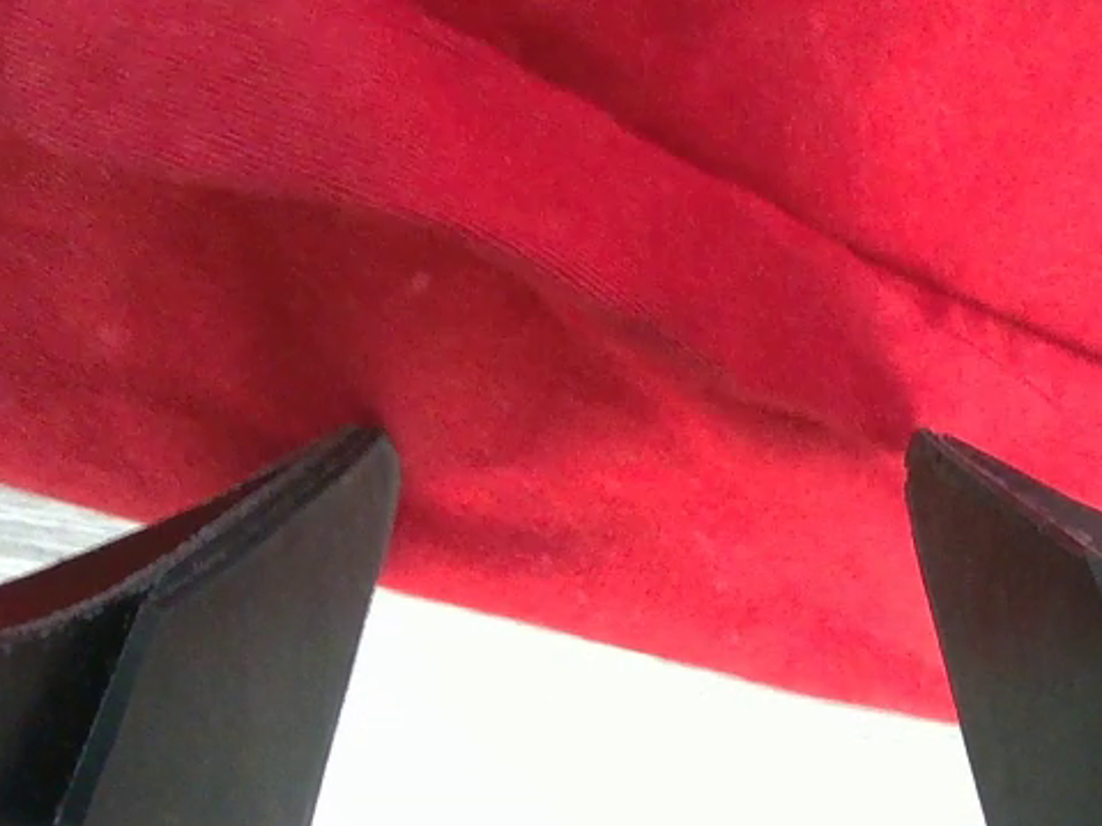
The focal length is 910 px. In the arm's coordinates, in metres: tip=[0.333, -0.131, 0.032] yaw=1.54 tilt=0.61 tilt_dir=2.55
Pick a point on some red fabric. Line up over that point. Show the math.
Red fabric: pixel (654, 150)
Spot straight below the gripper: (622, 428)
Error right in the image ≈ 0.007 m
Error up in the image ≈ 0.048 m
Image right, in the arm's axes = (cos(yaw), sin(yaw)) = (cos(1.54), sin(1.54)) = (0.031, 1.000)
Image up, in the arm's axes = (-sin(yaw), cos(yaw)) = (-1.000, 0.031)
Move = error right · image right + error up · image up = 0.007 · (0.031, 1.000) + 0.048 · (-1.000, 0.031) = (-0.048, 0.008) m
New position = tip + move = (0.333, -0.131) + (-0.048, 0.008) = (0.285, -0.123) m
Length of the move = √((-0.048)² + 0.008²) = 0.049 m
Lined up to begin with (within 0.02 m)? 0.049 ≥ 0.02, so no
